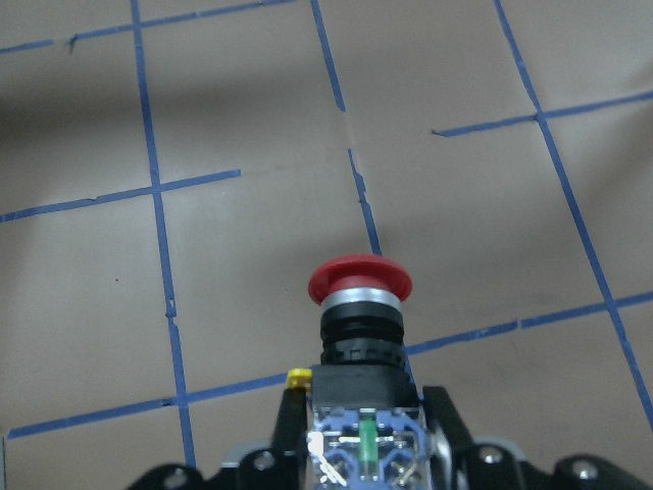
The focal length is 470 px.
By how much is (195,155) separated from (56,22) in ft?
0.925

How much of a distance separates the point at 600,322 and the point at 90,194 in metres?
0.601

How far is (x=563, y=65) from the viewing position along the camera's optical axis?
0.605m

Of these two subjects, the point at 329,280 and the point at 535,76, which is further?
the point at 535,76

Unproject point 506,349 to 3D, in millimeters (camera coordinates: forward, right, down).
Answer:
(512, 192, 113)

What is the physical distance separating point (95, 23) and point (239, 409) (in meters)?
0.532

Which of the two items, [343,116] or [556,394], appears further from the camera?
[343,116]

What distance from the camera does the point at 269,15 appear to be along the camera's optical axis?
63.0 centimetres

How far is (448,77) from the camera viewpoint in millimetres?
602

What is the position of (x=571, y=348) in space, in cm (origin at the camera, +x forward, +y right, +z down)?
(51.2, 26.3, 11.2)

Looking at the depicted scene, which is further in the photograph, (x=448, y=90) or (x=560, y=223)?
(x=448, y=90)

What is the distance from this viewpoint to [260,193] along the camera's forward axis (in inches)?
22.11

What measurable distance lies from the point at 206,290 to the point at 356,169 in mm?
224

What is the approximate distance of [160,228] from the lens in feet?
1.810

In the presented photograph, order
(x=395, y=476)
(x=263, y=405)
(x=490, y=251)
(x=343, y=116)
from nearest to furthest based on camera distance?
(x=395, y=476) < (x=263, y=405) < (x=490, y=251) < (x=343, y=116)

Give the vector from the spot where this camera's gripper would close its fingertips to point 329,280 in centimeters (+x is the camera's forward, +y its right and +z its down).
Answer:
(1.4, -1.2, -4.5)

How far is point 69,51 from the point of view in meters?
0.618

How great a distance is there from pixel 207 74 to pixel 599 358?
57.0 cm

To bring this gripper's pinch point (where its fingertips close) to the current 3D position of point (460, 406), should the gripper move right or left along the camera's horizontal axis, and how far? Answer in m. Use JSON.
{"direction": "right", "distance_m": 0.126}

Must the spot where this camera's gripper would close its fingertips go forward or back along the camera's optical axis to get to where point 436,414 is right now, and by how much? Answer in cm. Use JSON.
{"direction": "back", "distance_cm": 2.3}

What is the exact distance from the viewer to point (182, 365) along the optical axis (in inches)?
20.08

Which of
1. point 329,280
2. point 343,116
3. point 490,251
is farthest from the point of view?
point 343,116

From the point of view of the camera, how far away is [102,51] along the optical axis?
61.7 cm

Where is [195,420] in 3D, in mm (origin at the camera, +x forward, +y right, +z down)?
(496, -139, 183)

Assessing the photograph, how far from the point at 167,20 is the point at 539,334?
0.604 meters

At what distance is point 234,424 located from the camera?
0.494m

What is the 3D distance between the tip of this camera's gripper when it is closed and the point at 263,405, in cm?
36.5
